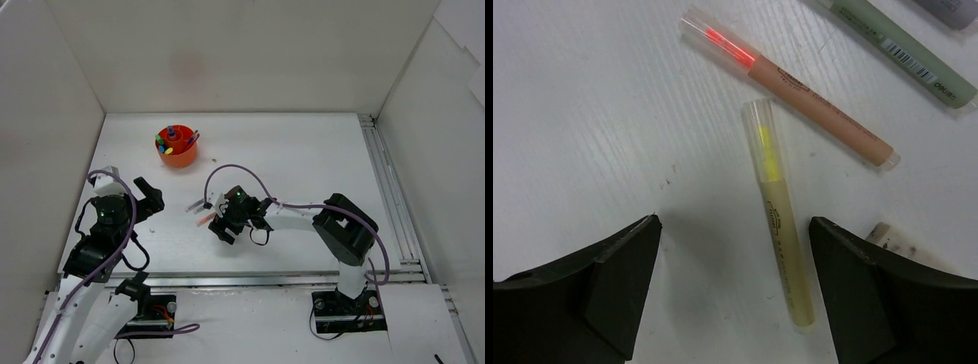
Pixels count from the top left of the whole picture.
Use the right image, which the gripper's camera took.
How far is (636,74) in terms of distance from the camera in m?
0.14

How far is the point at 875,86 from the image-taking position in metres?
0.14

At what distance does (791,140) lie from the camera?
14.5 centimetres

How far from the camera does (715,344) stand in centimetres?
16.1

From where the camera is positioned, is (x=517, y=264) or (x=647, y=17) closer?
(x=647, y=17)

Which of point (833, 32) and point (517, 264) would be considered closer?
point (833, 32)

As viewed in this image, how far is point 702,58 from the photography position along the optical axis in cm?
14.2

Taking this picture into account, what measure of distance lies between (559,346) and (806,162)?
11.9 cm

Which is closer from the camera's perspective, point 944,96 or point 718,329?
point 944,96

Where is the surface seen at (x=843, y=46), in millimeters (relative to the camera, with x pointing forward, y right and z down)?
(138, 52, -63)

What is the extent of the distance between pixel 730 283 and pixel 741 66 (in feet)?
0.36

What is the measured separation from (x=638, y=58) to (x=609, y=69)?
0.02 meters

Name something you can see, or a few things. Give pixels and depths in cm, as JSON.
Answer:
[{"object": "green pen", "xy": [902, 53], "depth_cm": 13.2}, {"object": "yellow pen", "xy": [777, 243], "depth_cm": 14.9}, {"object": "red pen", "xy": [796, 99], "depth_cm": 13.9}]

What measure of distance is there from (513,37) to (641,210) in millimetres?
105

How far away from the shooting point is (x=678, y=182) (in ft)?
0.49

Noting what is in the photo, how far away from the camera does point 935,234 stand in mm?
148

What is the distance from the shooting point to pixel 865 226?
0.15 metres

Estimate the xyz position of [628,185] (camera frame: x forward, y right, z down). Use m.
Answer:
(0.152, -0.053, 0.002)
